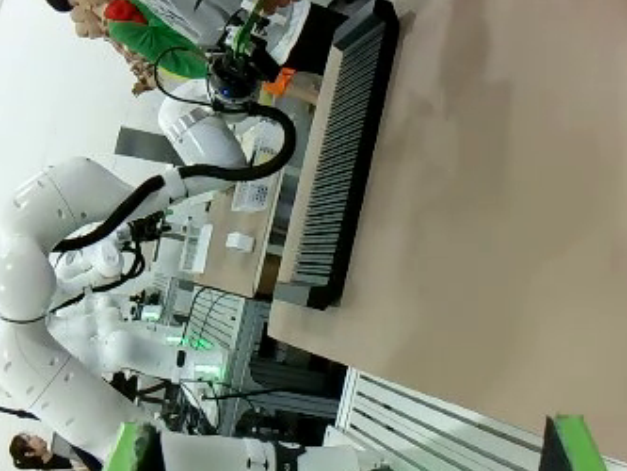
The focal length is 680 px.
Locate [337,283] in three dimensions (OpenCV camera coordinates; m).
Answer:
(0.034, 0.068, 0.956)

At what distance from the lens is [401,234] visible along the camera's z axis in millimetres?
831

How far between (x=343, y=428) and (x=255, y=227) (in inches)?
44.73

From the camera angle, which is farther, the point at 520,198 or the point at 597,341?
the point at 520,198

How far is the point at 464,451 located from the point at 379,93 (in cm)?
52.4

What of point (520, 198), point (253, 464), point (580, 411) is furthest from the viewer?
point (253, 464)

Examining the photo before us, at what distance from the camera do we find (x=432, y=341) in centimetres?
70.0

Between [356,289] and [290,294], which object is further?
[290,294]

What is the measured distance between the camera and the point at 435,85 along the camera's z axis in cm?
83.6

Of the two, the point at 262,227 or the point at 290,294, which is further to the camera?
the point at 262,227

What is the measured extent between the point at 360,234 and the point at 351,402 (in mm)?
382

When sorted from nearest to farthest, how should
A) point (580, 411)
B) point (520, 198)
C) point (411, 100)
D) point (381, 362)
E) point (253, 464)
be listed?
point (580, 411) < point (520, 198) < point (381, 362) < point (411, 100) < point (253, 464)

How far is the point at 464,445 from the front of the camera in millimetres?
846

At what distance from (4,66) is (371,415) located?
4.876 metres

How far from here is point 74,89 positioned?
5.152 meters

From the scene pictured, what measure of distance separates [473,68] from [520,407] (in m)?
0.400

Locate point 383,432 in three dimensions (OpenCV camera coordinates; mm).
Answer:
(111, 316, 1052)

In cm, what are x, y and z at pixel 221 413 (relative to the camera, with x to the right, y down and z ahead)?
(-29.2, 56.0, 207.5)

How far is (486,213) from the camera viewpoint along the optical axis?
0.659 m

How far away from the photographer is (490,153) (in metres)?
0.682

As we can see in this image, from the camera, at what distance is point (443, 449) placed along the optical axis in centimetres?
88.7

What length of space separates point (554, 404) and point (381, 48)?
650 mm

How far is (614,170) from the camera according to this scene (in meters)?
0.499
